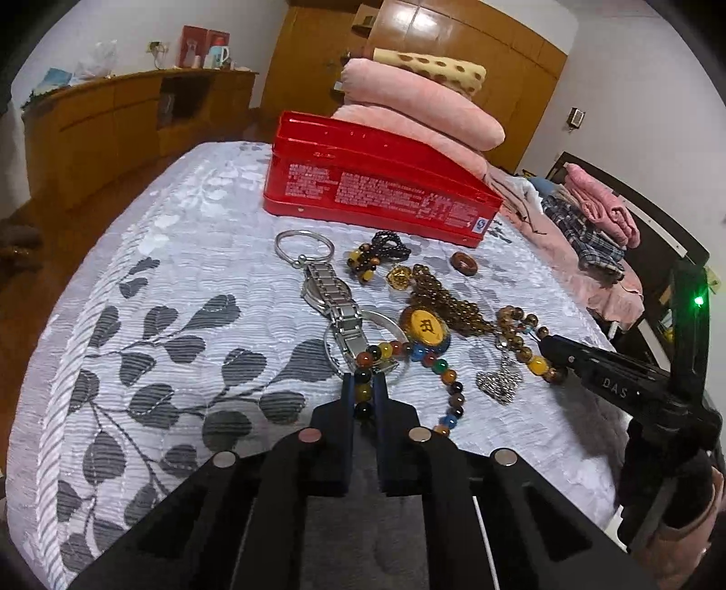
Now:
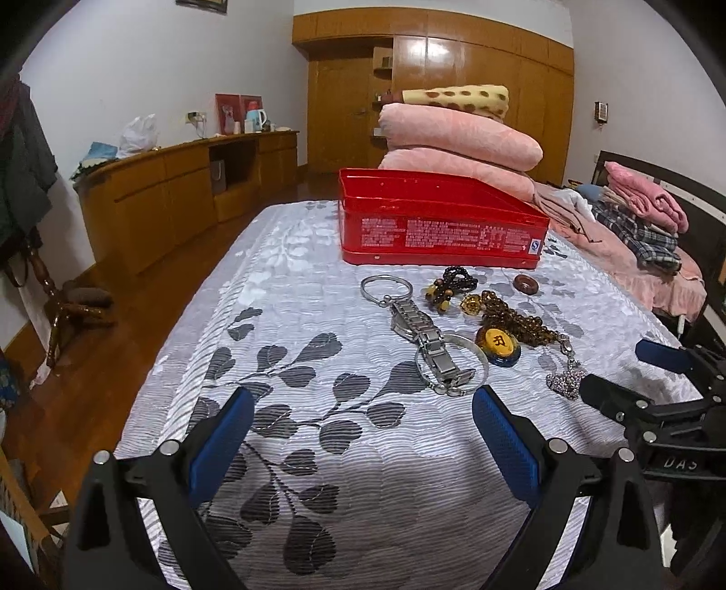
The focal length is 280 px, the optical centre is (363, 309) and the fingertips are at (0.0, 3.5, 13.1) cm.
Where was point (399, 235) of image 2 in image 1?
[330, 188]
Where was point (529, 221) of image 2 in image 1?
[480, 197]
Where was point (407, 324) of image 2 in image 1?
[320, 293]
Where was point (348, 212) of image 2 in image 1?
[277, 155]
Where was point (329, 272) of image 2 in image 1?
[244, 220]
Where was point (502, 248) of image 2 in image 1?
[444, 221]
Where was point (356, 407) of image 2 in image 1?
[248, 394]
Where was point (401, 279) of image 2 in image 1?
[323, 238]
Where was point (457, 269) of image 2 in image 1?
[389, 235]
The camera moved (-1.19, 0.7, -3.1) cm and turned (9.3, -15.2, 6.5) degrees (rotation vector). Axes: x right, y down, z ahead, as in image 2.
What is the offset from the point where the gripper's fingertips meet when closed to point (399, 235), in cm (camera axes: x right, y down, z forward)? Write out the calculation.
Same point in image 1: (330, 188)
Lens distortion: small
With the camera's turn undone = (330, 188) rotated by (-9.3, 15.2, -6.5) degrees = (394, 239)
Shift in x = 394 - 399 = -5 px, too small to triangulate
Estimated depth: about 26.4 cm
Right of the camera: about 3.5 cm
Down from the camera: about -7.1 cm
Offset = (right, down, depth) - fingertips = (3.5, -7.1, 26.4) - (0.0, 3.5, 13.1) = (3.5, -10.6, 13.3) cm
Is that point where the fingertips would close? no
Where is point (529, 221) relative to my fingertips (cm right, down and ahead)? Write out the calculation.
Same point in image 1: (480, 197)
Lens distortion: too large to triangulate
Estimated depth: about 26.4 cm
Right of the camera: about 18.8 cm
Down from the camera: about -9.9 cm
Offset = (right, down, depth) - fingertips = (18.8, -9.9, 26.4) - (0.0, 3.5, 13.1) = (18.8, -13.4, 13.3) cm
Is that point where the fingertips would close? no
